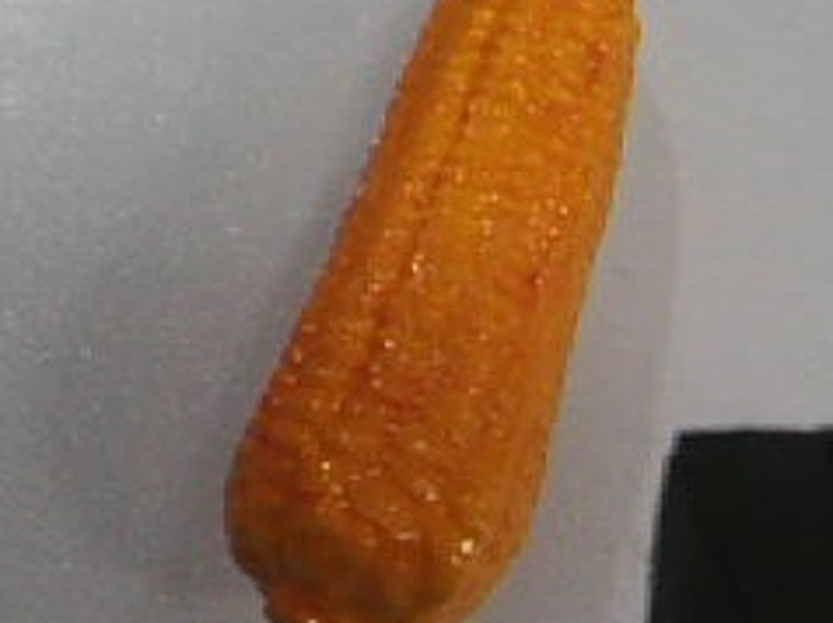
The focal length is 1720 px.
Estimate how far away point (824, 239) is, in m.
0.314
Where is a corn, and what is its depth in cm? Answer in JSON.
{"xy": [390, 467], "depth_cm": 25.6}
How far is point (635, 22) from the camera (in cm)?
30.4
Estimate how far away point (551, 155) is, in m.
0.282
